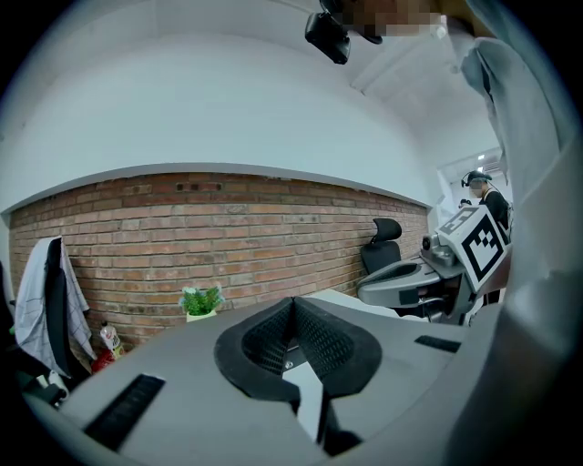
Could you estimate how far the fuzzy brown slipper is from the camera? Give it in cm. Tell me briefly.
There isn't a fuzzy brown slipper in this view.

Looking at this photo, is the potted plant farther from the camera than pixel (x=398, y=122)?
Nope.

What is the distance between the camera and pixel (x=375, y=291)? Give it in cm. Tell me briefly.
It's roughly 14.6 cm from the lens.

